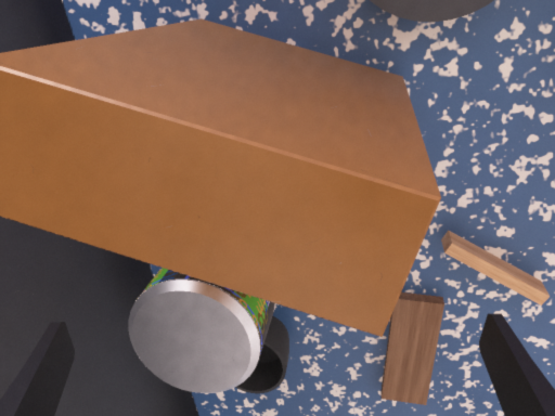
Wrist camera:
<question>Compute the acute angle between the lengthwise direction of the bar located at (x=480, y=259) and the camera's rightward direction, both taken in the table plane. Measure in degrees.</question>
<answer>27°</answer>
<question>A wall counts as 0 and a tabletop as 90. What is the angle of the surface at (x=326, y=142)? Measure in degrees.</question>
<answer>0°</answer>
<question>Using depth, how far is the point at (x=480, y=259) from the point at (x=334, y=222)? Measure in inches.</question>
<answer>8.7 inches</answer>
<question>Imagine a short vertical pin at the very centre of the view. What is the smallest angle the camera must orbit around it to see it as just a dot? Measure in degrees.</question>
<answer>25°</answer>
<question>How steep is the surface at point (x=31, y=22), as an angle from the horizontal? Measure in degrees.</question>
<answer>90°</answer>
